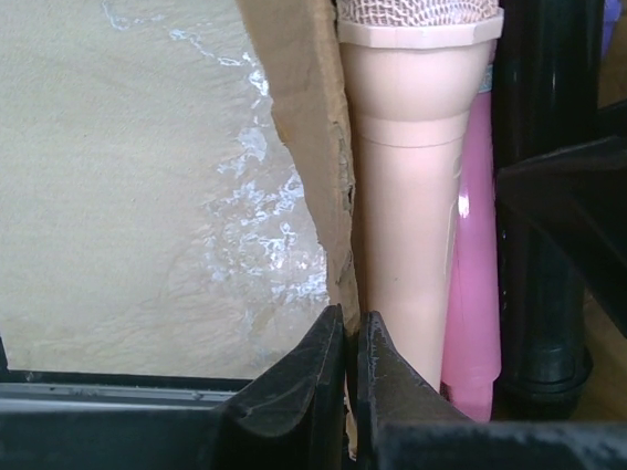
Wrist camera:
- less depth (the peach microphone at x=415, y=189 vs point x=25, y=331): The peach microphone at x=415, y=189.
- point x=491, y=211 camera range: 18.7 cm.
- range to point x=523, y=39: 16.0 cm.
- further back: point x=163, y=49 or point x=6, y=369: Point x=6, y=369.
